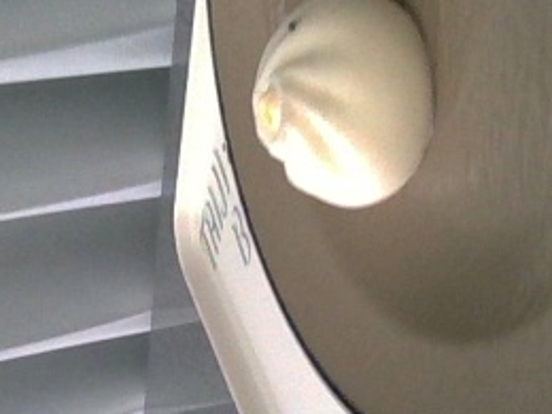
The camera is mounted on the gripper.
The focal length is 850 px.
[request] Which object, pixel [474, 376] or pixel [56, 128], has more distance to the camera?
[reply] My answer is pixel [56, 128].
[request] Compared with pixel [361, 126], is pixel [315, 238] closer to the camera? (Y/N)
[reply] N
[request] How far from the camera would you say pixel [243, 361] is, in cm? A rough figure will do.
[reply] Its depth is about 47 cm.
[request] Taking 38 cm as the threshold, is pixel [306, 149] beyond it from the camera? (Y/N)
[reply] N
[request] Kindly provide the distance between pixel [243, 361] and pixel [306, 149]. I need it in cm. A rough figure will do.
[reply] That's roughly 27 cm.
[request] the depth at pixel [353, 359], in cm? A rough figure will do.
[reply] It's roughly 24 cm from the lens.
